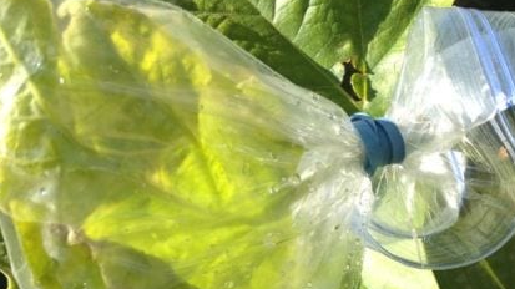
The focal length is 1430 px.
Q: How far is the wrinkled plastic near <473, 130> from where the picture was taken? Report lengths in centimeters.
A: It's roughly 47.6 cm from the lens.
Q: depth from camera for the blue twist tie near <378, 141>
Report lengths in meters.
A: I'd say 0.459 m.
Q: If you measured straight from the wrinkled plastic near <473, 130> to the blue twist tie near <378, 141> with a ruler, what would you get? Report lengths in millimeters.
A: Roughly 37 mm.
